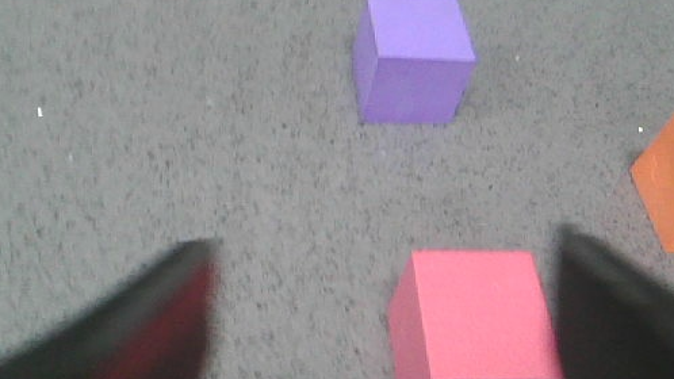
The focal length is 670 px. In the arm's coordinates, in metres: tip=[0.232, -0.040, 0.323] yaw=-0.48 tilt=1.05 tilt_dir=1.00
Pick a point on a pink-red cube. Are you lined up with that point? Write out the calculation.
Pink-red cube: pixel (474, 344)
Going straight down, the gripper lands: below the image
Offset right in the image ≈ 0.073 m
Offset up in the image ≈ 0.061 m
Image right, in the arm's axes = (cos(yaw), sin(yaw)) = (cos(-0.48), sin(-0.48)) = (0.887, -0.462)
Image up, in the arm's axes = (-sin(yaw), cos(yaw)) = (0.462, 0.887)
Move = offset right * image right + offset up * image up = 0.073 * (0.887, -0.462) + 0.061 * (0.462, 0.887) = (0.093, 0.020) m
Target = tip + move = (0.232, -0.040) + (0.093, 0.020) = (0.325, -0.020) m
Length of the move = sqrt(0.093^2 + 0.020^2) = 0.095 m
Lined up (within 0.02 m)? 0.095 >= 0.02, so no
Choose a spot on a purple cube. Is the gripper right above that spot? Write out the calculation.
Purple cube: pixel (413, 54)
Going straight down, the gripper lands: below the image
Offset right in the image ≈ 0.051 m
Offset up in the image ≈ 0.232 m
Image right, in the arm's axes = (cos(yaw), sin(yaw)) = (cos(-0.48), sin(-0.48)) = (0.887, -0.462)
Image up, in the arm's axes = (-sin(yaw), cos(yaw)) = (0.462, 0.887)
Move = offset right * image right + offset up * image up = 0.051 * (0.887, -0.462) + 0.232 * (0.462, 0.887) = (0.152, 0.182) m
Target = tip + move = (0.232, -0.040) + (0.152, 0.182) = (0.384, 0.142) m
Length of the move = sqrt(0.152^2 + 0.182^2) = 0.237 m
Lined up (within 0.02 m)? 0.237 >= 0.02, so no
